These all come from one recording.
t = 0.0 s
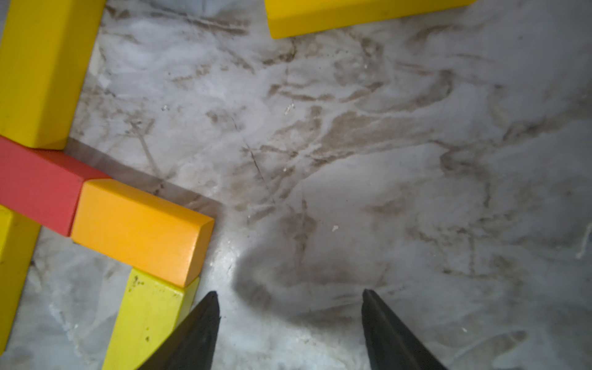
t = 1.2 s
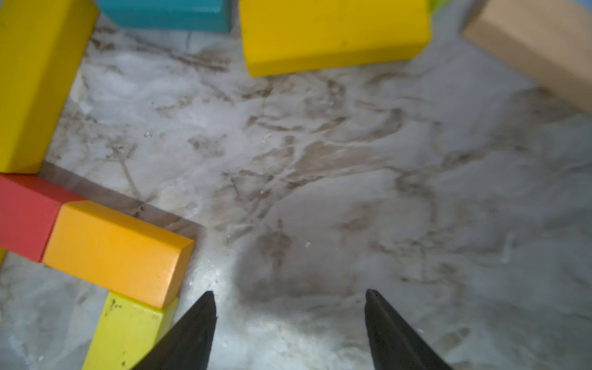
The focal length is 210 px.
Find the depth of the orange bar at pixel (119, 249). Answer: 9.8cm
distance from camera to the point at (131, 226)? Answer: 10.2cm
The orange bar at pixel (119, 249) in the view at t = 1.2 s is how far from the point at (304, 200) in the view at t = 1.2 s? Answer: 9.2cm
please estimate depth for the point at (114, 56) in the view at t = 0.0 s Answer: 10.8cm
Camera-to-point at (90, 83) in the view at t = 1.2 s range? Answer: 11.3cm
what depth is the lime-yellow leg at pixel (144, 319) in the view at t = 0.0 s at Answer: 10.0cm
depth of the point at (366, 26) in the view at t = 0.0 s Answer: 9.6cm
